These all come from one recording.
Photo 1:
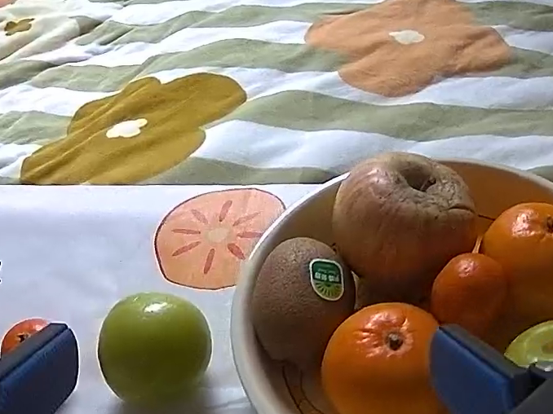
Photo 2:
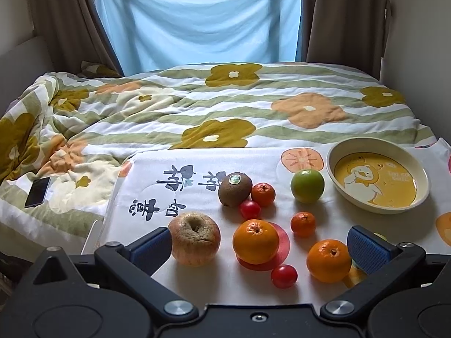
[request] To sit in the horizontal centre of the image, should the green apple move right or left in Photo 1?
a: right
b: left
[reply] a
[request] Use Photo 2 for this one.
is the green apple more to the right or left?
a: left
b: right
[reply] b
